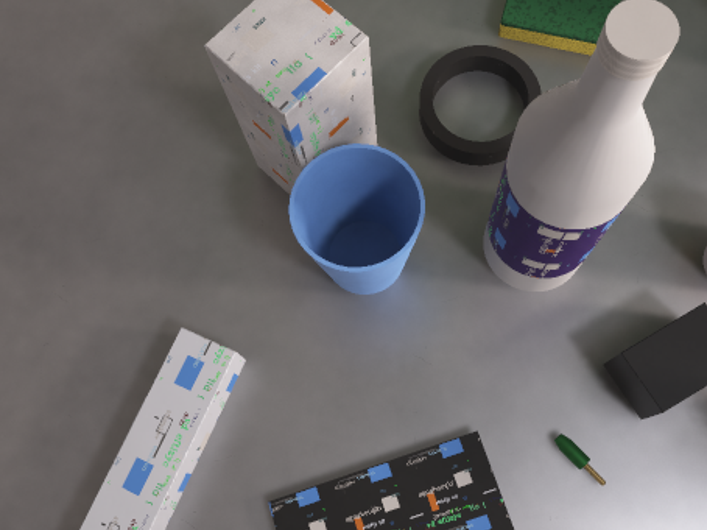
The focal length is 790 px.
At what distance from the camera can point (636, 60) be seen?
32.7 cm

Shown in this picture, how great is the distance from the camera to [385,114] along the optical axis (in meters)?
0.658

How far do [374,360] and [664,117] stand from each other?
1.001 ft

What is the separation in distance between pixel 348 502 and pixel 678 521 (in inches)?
8.97

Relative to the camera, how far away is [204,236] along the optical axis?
2.093ft

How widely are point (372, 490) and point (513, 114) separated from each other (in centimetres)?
31.7

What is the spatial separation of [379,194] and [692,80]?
0.932 feet

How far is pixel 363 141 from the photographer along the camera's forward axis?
586 mm

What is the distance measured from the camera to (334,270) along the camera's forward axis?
0.515m

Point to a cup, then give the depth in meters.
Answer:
(358, 215), 0.620 meters

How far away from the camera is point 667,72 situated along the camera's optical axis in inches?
25.67

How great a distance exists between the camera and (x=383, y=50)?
2.213 feet

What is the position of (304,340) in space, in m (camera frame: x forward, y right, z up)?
(0.610, -0.038, -0.058)

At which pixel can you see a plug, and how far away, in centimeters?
(576, 457), 56.4 centimeters

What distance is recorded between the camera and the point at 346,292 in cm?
61.8

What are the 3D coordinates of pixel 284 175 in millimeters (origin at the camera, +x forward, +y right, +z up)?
(597, -53, 68)

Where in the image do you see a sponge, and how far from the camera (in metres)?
(558, 8), 0.647 metres
